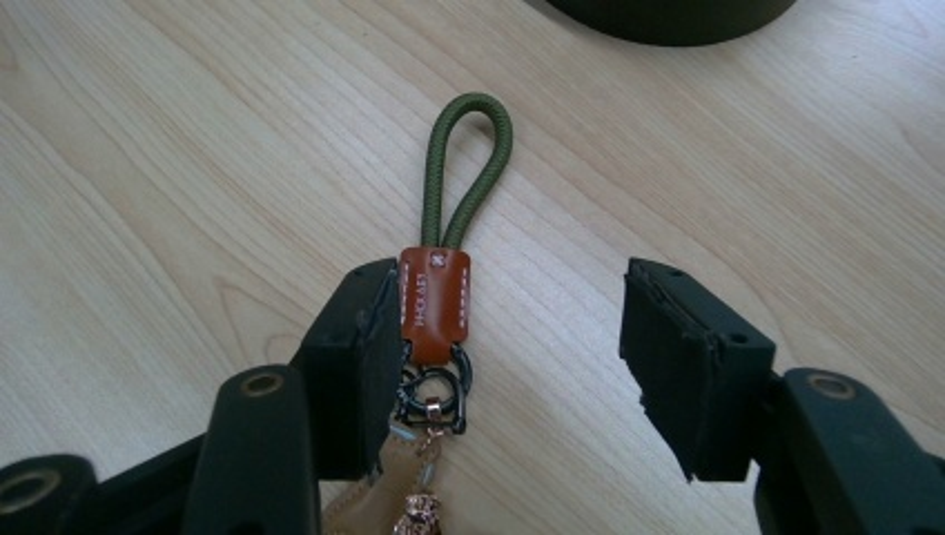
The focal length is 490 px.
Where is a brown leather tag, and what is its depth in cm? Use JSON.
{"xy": [435, 266], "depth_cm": 16.9}
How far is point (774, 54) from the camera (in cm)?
20.8
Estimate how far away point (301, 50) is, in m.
0.210
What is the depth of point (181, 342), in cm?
17.6
